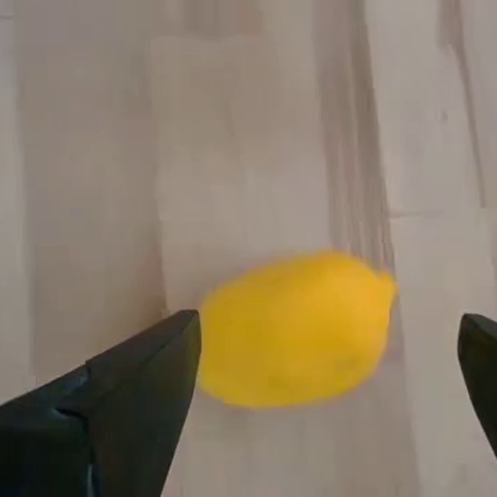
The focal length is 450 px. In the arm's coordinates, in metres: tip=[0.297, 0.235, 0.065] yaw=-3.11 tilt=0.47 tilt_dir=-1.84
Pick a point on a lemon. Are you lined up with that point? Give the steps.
Lemon: at (293, 329)
Where the gripper would land: (312, 319)
Error right in the picture ≈ -0.006 m
Error up in the picture ≈ -0.004 m
Picture right, in the arm's axes = (cos(yaw), sin(yaw)) = (cos(-3.11), sin(-3.11)) = (-1.000, -0.032)
Picture up, in the arm's axes = (-sin(yaw), cos(yaw)) = (0.032, -1.000)
Move = error right * picture right + error up * picture up = -0.006 * (-1.000, -0.032) + (-0.004) * (0.032, -1.000) = (0.006, 0.004) m
Goal = tip + move = (0.297, 0.235) + (0.006, 0.004) = (0.303, 0.239) m
Distance to move = sqrt(0.006^2 + 0.004^2) = 0.007 m
Lined up (within 0.02 m)? 0.007 < 0.02, so yes
